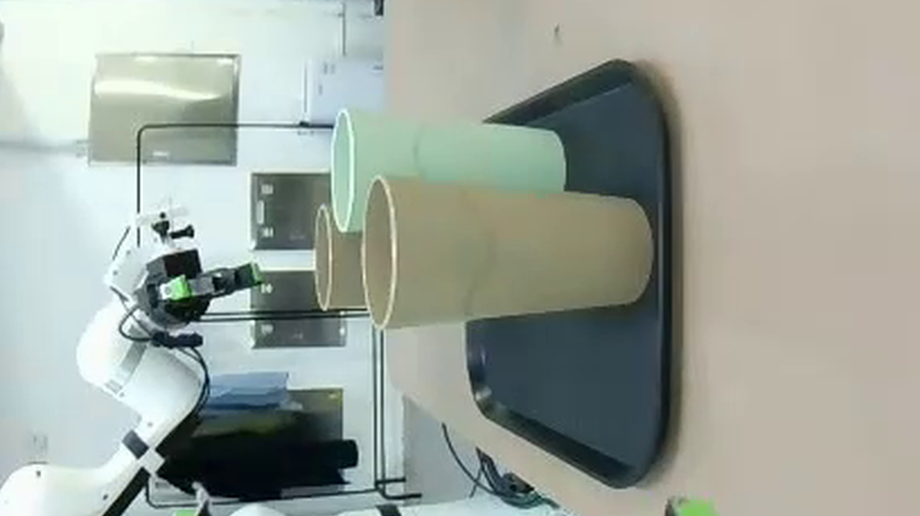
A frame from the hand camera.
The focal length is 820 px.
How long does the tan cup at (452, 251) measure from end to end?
Roughly 172 mm.
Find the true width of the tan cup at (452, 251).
Roughly 67 mm.
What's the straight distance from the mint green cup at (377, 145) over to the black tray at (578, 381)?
Roughly 210 mm.
